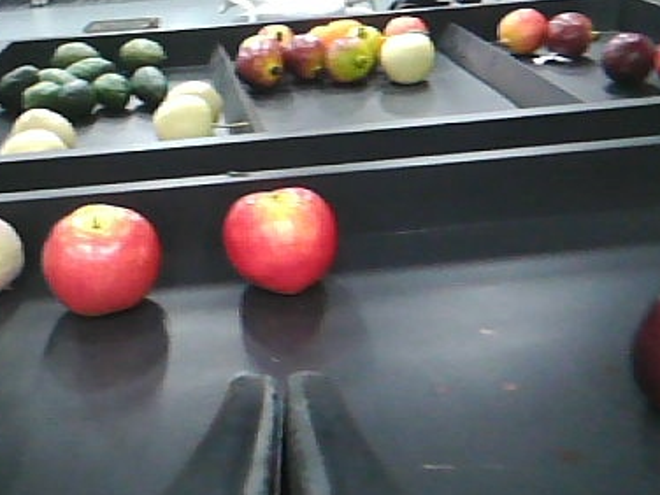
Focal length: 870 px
<question>Set the gripper width for the big apple @ (100, 257): how wide is it?
[A] 0.510m
[B] 0.169m
[C] 0.293m
[D] 0.097m</question>
<answer>[D]</answer>
<question>What depth would a depth sensor at the camera report for the big apple @ (100, 257)?
[A] 0.429m
[B] 1.170m
[C] 1.932m
[D] 0.708m</question>
<answer>[D]</answer>
